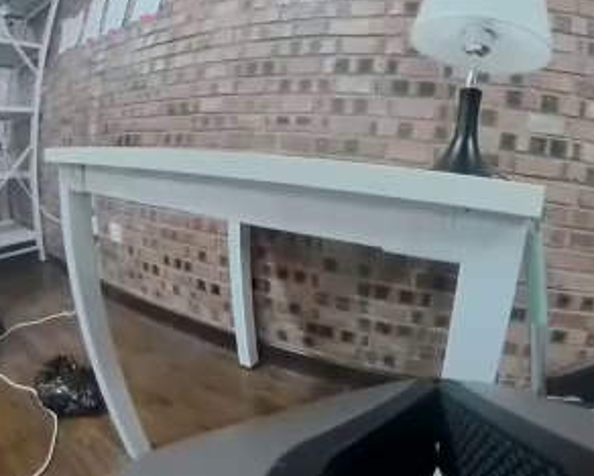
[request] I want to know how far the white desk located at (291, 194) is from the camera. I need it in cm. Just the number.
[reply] 28.9
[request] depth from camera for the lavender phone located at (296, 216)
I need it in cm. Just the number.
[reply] lavender phone not visible
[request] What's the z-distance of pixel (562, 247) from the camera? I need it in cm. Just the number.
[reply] 60.5
